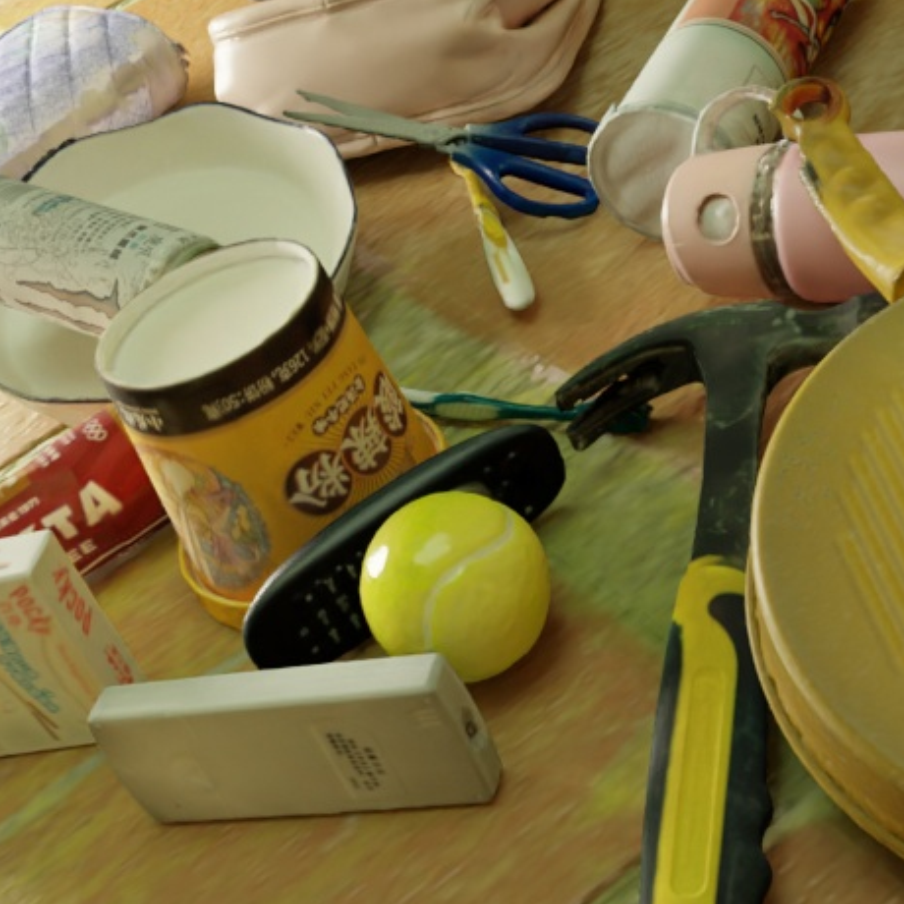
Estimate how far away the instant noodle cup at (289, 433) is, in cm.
70.2
